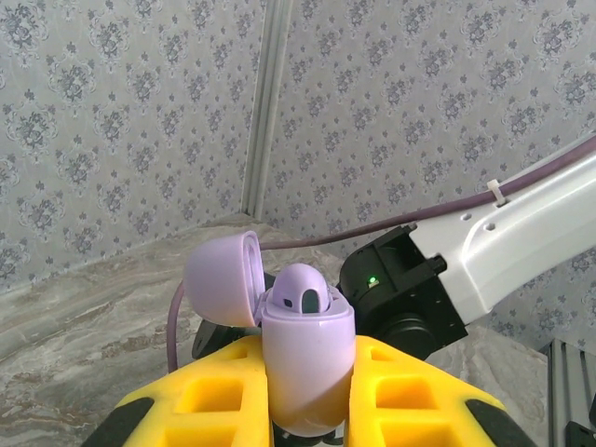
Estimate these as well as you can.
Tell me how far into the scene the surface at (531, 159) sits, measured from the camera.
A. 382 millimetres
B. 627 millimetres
B. 627 millimetres
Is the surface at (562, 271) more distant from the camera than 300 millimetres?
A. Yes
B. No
A. Yes
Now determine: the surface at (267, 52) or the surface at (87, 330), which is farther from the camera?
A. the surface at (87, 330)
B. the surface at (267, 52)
B. the surface at (267, 52)
